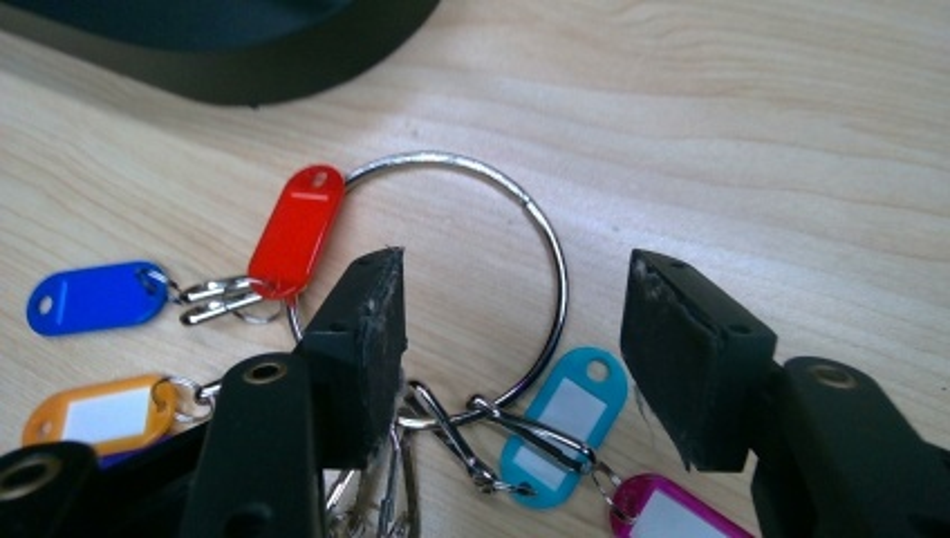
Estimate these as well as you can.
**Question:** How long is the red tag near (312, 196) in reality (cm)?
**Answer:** 4.6

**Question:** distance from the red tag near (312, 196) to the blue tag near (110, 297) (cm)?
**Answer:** 7.2

